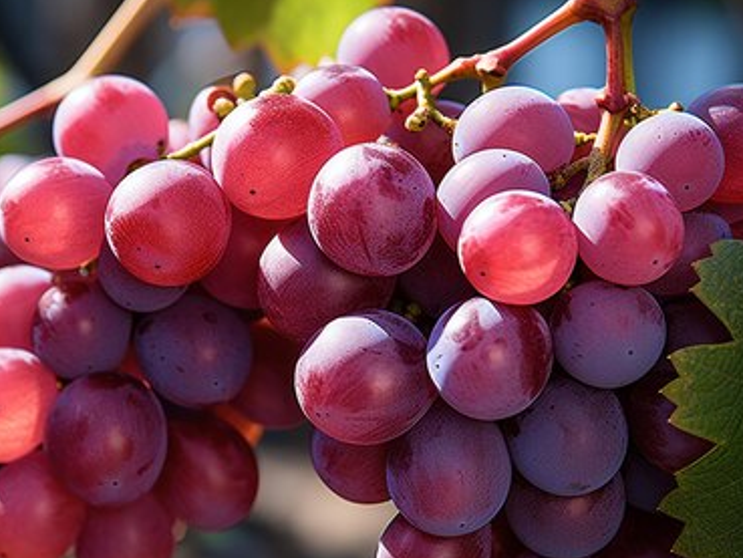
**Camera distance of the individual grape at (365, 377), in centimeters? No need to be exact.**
30 cm from the camera.

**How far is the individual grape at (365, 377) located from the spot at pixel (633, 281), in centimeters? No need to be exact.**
I'd say 5 cm.

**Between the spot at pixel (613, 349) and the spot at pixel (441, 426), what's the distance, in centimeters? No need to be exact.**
~3 cm

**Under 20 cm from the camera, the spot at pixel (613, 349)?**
No.

